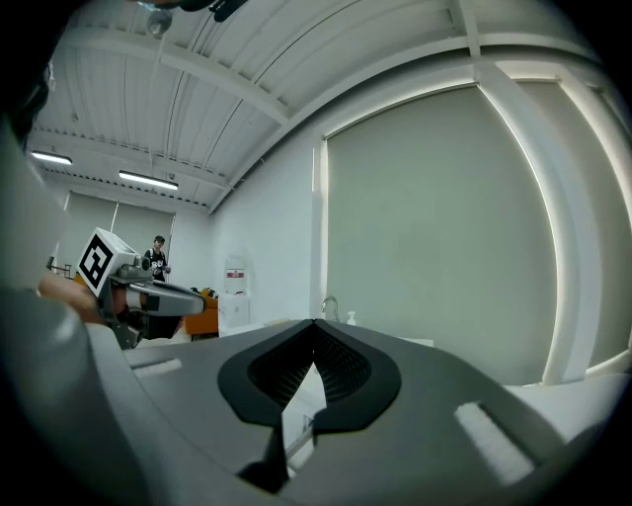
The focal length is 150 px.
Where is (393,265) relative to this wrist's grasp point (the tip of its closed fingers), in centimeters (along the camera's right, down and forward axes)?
(47.8, 4.9, 75.1)

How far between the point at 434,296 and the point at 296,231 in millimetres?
1061

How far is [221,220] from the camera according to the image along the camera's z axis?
2.982 metres

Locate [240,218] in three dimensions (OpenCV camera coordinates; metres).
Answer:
(-1.178, -0.462, 2.148)

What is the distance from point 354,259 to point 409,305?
1.536 ft

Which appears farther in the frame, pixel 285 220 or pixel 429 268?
pixel 285 220

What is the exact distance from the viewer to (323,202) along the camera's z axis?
1.264m

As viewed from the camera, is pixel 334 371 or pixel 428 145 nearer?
pixel 334 371

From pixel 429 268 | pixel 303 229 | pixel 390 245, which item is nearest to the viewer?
pixel 429 268

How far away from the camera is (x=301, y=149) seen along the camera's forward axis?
4.501ft

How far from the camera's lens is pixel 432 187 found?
2.451 ft

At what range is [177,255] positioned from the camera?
120.75 inches

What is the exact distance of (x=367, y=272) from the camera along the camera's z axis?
0.959 meters

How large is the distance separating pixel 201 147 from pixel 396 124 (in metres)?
2.573

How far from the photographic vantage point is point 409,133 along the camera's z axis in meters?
0.846

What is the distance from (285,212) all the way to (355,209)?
63.9 cm

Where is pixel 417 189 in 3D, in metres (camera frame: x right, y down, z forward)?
(0.636, -0.377, 0.808)

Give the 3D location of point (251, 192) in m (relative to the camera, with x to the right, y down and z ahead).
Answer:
(-0.966, -0.836, 2.036)

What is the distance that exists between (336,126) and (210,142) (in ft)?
5.936

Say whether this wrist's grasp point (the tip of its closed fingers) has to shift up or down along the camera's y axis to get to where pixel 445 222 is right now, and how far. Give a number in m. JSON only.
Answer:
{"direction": "up", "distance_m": 0.200}

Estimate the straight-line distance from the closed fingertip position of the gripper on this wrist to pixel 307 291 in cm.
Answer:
98.4

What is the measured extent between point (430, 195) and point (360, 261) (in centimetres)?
61.5

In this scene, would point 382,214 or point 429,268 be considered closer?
point 429,268

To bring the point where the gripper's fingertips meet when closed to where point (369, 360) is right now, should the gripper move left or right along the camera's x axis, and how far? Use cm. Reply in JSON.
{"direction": "right", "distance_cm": 2.8}

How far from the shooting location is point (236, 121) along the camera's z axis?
4.518 feet

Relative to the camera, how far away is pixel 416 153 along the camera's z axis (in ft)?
2.679

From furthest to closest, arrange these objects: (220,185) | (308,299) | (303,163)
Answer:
(220,185) → (303,163) → (308,299)
